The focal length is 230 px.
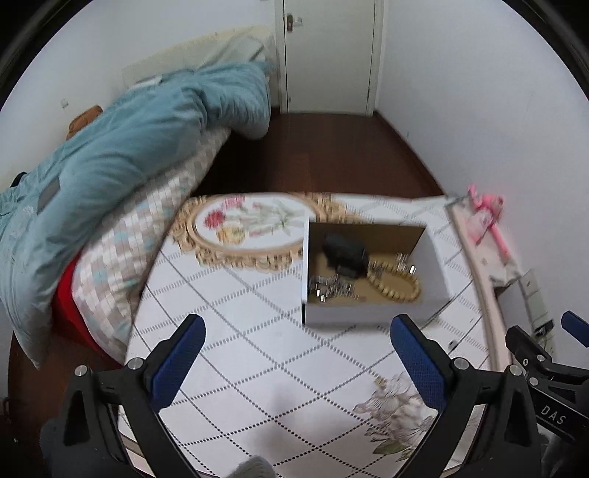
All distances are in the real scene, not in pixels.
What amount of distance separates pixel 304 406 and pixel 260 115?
106.9 cm

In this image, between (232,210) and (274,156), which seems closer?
(232,210)

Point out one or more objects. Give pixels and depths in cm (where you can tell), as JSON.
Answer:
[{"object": "worktop", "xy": [257, 353], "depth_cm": 25.5}, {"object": "bead bracelet", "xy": [396, 285]}]

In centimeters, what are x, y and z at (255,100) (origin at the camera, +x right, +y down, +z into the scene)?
(-19.7, -71.5, 89.8)

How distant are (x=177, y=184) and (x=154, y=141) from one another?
122 millimetres

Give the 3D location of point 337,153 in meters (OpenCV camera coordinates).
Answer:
(0.266, -0.636, 1.378)

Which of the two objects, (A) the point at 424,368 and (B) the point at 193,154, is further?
(B) the point at 193,154

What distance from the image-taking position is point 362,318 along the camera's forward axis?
0.828 ft

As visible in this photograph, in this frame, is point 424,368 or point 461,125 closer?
point 424,368

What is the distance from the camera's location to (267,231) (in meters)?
0.375

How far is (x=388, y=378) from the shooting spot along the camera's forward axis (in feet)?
0.748

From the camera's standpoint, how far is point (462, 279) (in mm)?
306

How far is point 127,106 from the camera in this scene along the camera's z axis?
26.57 inches

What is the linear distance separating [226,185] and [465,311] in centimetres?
120.5

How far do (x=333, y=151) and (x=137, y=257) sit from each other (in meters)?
1.364

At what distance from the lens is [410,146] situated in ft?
4.416

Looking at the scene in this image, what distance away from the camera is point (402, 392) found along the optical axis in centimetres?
21.4

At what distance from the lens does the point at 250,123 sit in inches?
32.38
